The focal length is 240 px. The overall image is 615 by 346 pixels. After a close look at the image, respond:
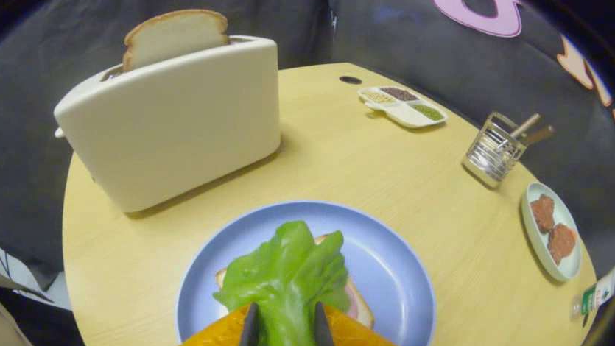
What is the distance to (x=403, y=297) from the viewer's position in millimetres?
166

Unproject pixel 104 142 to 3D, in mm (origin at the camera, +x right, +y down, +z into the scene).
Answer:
(-165, -40, 148)

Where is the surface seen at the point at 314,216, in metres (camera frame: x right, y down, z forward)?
(0.006, 0.044, 0.214)

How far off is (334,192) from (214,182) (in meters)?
0.144

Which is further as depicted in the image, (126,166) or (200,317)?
(126,166)

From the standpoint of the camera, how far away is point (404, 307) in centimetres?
16.0

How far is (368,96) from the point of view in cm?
45.5

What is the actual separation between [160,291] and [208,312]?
0.221 feet

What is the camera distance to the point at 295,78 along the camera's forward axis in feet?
1.839

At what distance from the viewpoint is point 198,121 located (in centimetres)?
19.9

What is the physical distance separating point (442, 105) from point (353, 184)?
1.620 ft

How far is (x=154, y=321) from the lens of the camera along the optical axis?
14.4cm

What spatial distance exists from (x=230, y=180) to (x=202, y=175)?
0.140 feet

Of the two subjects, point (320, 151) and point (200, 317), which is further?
point (320, 151)

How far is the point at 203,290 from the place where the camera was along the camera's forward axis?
15.6 centimetres

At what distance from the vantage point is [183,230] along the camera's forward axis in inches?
8.88

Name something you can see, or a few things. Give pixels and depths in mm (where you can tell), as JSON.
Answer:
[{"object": "round light-wood table", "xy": [418, 185], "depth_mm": 301}, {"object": "bread slice", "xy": [360, 308], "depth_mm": 148}, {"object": "white toaster", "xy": [176, 124], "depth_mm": 187}, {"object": "floppy green lettuce leaf", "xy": [286, 287], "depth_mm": 126}, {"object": "round blue plate", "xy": [396, 273], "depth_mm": 183}, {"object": "top slice", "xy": [176, 34]}]

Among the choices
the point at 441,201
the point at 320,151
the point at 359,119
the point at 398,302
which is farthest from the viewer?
the point at 359,119
